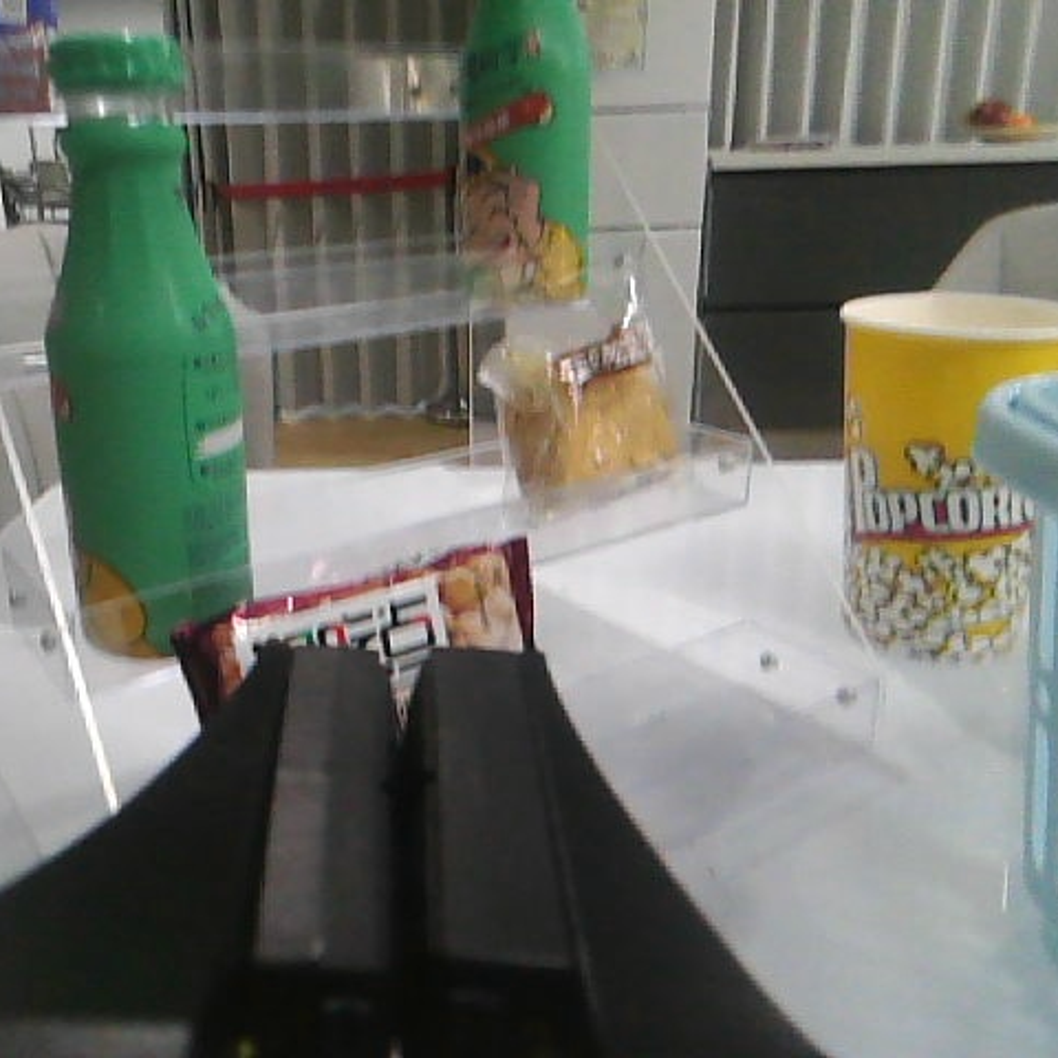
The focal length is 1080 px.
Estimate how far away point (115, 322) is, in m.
0.356
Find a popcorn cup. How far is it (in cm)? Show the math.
Location: (935, 530)
Endpoints: (972, 294), (972, 655)
Size in the image = 655 − 294 = 361 px
Real size ≈ 19.9 cm
Depth = focal length × real size ÷ size in the image = 1080 × 19.9 ÷ 361 = 59.5 cm
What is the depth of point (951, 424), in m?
0.536
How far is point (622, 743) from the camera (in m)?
0.511
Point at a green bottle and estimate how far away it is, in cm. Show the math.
Location: (142, 342)
Endpoints: (47, 352), (233, 334)
Size in the image = √((233 − 47)² + (352 − 334)²) = 187 px
Real size ≈ 6.3 cm
Depth = focal length × real size ÷ size in the image = 1080 × 6.3 ÷ 187 = 36.4 cm
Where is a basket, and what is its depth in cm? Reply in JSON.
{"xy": [1043, 428], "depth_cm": 32.4}
